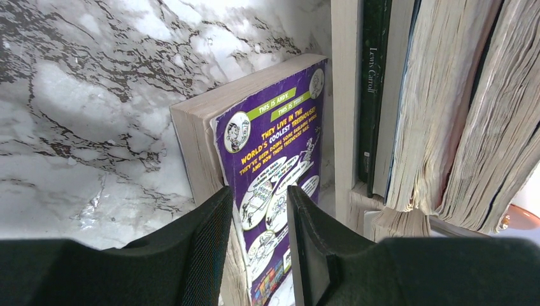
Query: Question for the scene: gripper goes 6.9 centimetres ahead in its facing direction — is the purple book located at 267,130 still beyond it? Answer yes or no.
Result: no
